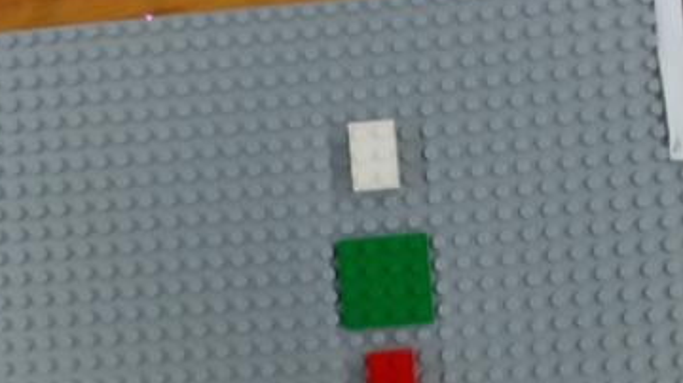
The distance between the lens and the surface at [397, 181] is 30 cm.
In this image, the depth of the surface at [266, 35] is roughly 32 cm.
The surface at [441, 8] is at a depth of 31 cm.
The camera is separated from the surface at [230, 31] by 32 cm.
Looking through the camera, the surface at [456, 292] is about 30 cm away.
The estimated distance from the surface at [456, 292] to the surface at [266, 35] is 12 cm.
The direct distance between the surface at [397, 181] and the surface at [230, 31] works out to 8 cm.
